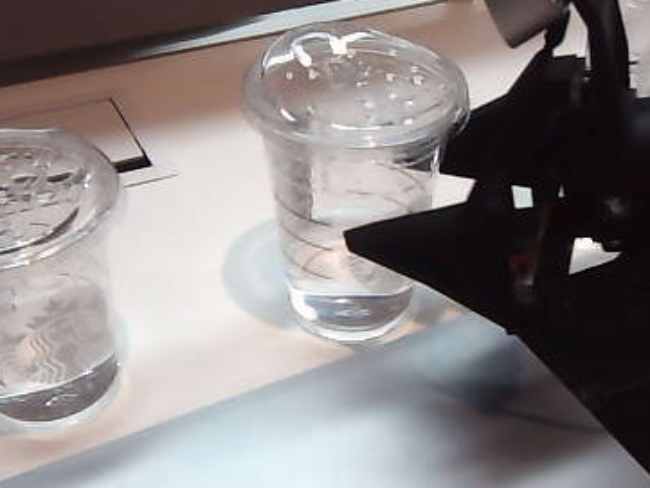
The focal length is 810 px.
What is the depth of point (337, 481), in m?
0.329
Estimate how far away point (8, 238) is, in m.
0.294
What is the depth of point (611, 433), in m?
0.369
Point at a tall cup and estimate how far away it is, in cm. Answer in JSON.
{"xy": [353, 105], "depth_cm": 32.8}
